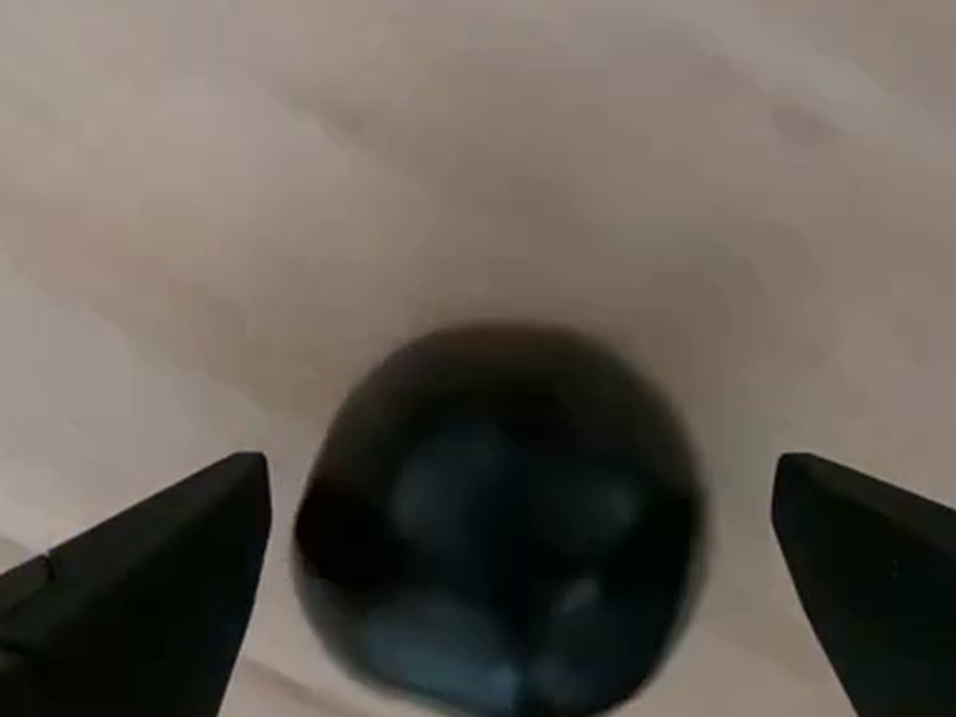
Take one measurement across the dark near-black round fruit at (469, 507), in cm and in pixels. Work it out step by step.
Physical size ≈ 5.3 cm
Opposite edges: (326, 445), (686, 601)
Size in pixels = √((686 - 326)² + (601 - 445)²) = 392 px
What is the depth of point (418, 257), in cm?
13.3
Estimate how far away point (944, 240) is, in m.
0.131
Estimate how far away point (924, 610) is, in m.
0.078
